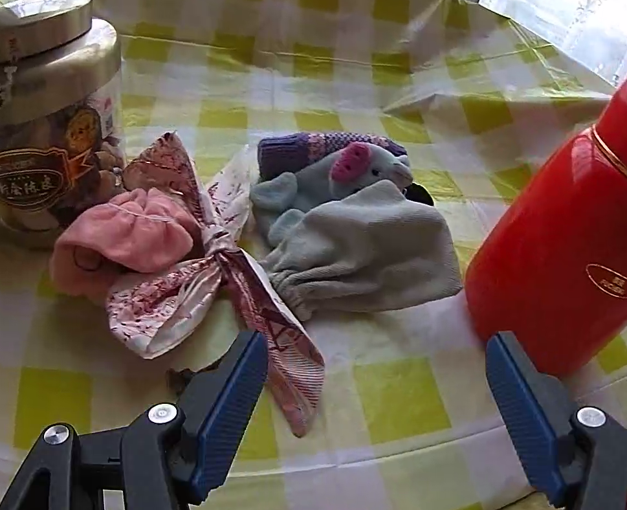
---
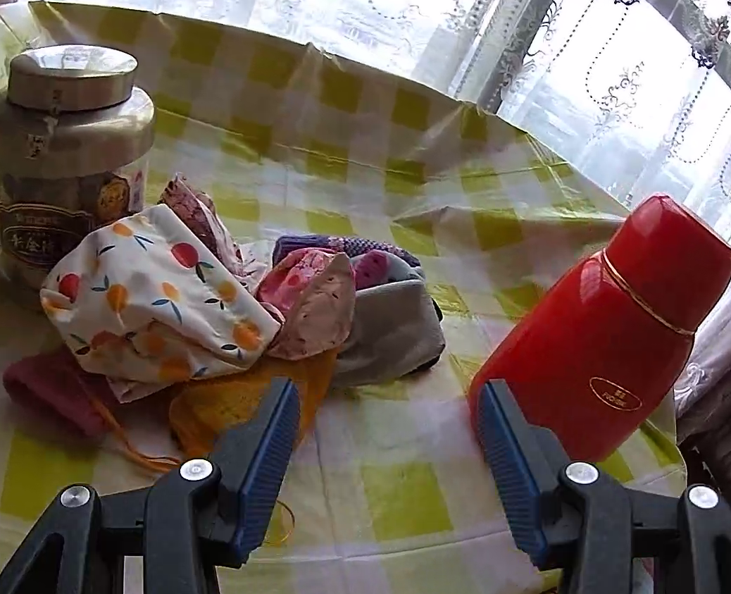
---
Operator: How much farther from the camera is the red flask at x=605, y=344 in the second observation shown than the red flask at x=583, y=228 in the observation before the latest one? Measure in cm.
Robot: 5.0cm
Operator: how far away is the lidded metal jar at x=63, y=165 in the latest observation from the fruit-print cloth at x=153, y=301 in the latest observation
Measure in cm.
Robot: 10.0cm
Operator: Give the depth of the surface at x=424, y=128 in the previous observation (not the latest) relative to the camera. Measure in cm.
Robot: 48.0cm
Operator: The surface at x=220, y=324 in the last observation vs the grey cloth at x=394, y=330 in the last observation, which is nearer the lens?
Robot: the surface at x=220, y=324 in the last observation
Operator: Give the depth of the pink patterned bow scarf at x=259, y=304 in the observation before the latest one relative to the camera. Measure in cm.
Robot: 24.8cm
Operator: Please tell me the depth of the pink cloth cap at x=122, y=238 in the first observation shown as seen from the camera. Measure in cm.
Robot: 21.6cm
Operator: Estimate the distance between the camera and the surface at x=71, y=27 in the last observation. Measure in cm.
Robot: 38.2cm
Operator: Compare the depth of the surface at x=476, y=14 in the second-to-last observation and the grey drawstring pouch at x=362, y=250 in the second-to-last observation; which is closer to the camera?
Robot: the grey drawstring pouch at x=362, y=250 in the second-to-last observation
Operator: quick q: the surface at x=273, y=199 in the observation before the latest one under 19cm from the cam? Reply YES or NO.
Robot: NO
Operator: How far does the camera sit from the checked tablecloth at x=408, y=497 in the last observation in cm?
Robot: 26.7cm
